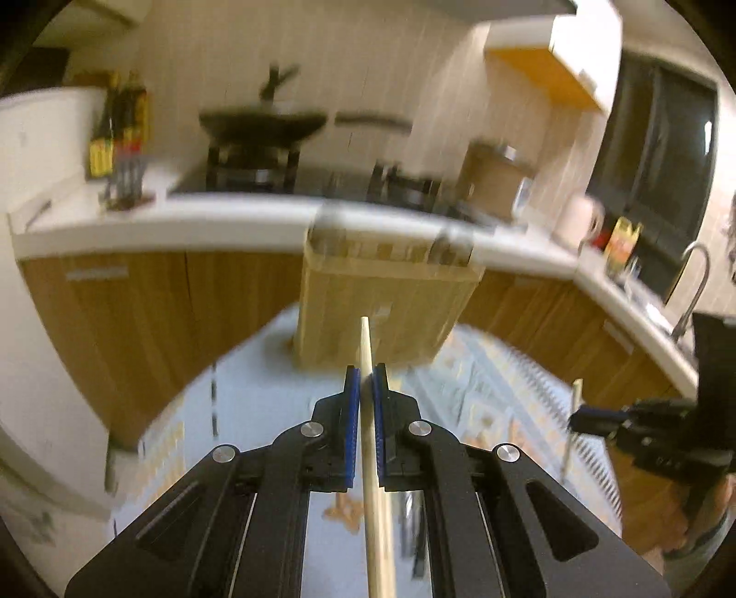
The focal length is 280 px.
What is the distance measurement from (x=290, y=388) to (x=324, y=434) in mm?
225

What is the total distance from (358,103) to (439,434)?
99.5 centimetres

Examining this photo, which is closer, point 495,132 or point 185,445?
point 185,445

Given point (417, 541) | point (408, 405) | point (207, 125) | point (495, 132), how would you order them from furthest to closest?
point (495, 132) > point (207, 125) > point (417, 541) > point (408, 405)

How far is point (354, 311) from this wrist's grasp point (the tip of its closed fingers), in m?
0.13

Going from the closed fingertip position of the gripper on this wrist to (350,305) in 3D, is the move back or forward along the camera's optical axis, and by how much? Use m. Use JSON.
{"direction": "forward", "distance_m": 0.125}

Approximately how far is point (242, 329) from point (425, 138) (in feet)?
3.03

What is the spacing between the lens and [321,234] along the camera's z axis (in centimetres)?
27.0

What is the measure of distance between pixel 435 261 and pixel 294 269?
229 millimetres

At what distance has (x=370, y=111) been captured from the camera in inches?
31.56

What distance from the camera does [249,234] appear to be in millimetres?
365

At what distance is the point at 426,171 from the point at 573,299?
723 millimetres

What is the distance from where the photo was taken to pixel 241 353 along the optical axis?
0.30 metres

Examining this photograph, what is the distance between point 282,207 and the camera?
1.311ft

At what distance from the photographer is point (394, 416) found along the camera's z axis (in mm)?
87

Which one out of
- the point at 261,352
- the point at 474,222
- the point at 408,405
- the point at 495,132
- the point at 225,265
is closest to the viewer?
the point at 408,405

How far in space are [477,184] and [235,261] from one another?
764mm

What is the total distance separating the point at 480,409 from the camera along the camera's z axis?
31.4 centimetres

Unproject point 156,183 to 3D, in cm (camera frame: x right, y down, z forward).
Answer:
(-41.7, -24.0, 40.7)

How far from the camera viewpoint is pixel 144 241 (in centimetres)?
30.3

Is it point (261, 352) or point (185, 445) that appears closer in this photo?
point (185, 445)

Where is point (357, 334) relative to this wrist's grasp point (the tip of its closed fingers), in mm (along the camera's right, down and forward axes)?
(-10, -5, 151)

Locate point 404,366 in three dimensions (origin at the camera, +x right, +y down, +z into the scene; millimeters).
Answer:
(46, 76, 342)

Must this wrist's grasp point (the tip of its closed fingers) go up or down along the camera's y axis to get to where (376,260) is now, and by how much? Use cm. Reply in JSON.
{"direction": "up", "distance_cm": 8.4}

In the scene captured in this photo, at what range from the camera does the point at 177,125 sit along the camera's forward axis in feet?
1.97

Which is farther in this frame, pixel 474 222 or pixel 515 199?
pixel 515 199

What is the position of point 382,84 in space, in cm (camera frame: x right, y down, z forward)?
(5.0, -74.5, 74.8)
